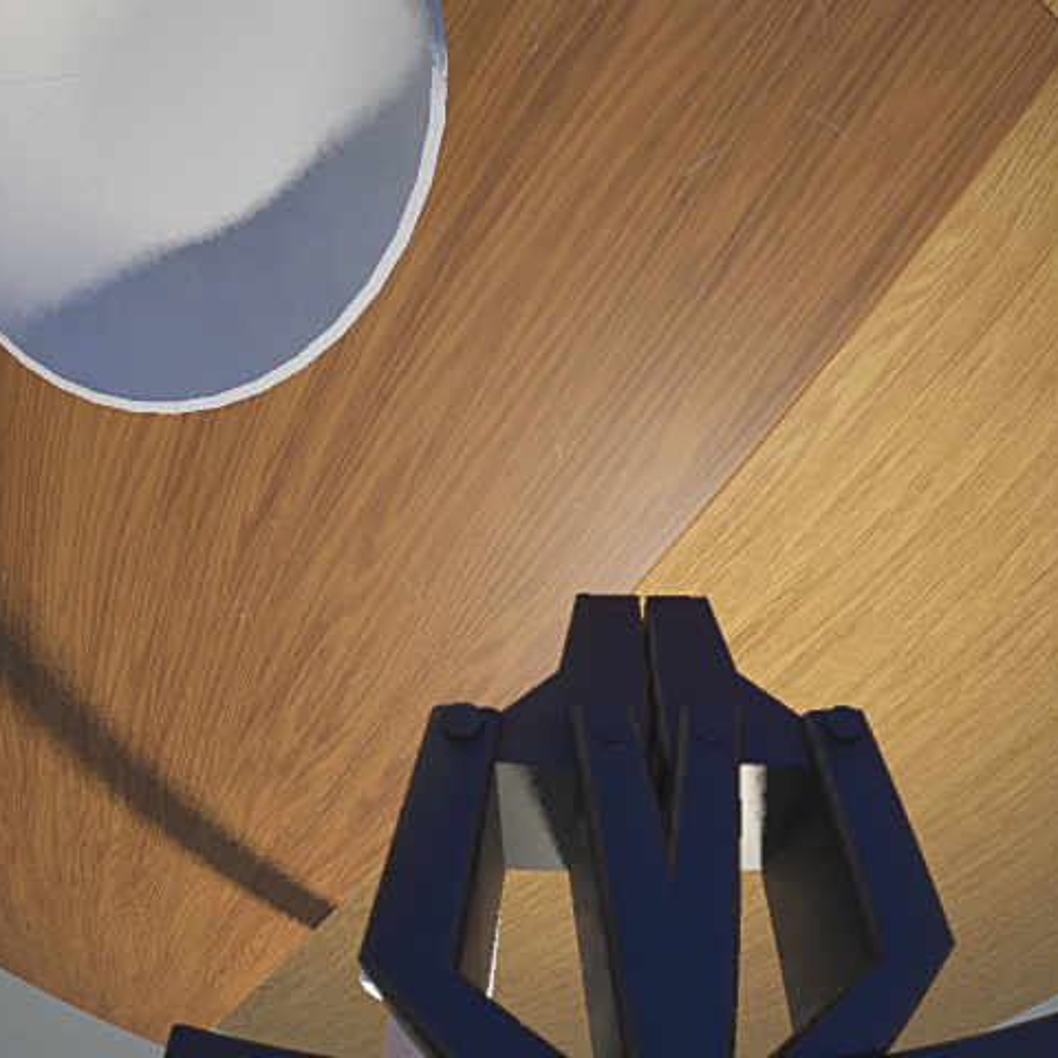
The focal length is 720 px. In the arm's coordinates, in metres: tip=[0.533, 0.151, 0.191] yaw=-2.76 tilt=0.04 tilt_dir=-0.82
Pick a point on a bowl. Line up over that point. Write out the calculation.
Bowl: at (175, 179)
Spot straight below the gripper: (614, 370)
Error right in the picture ≈ -0.119 m
Error up in the picture ≈ 0.058 m
Picture right, in the arm's axes = (cos(yaw), sin(yaw)) = (cos(-2.76), sin(-2.76)) = (-0.928, -0.372)
Picture up, in the arm's axes = (-sin(yaw), cos(yaw)) = (0.372, -0.928)
Move = error right · picture right + error up · picture up = -0.119 · (-0.928, -0.372) + 0.058 · (0.372, -0.928) = (0.132, -0.010) m
Goal = tip + move = (0.533, 0.151) + (0.132, -0.010) = (0.665, 0.141) m
Distance to move = √(0.132² + (-0.010)²) = 0.132 m
Already lined up (within 0.02 m)? 0.132 ≥ 0.02, so no
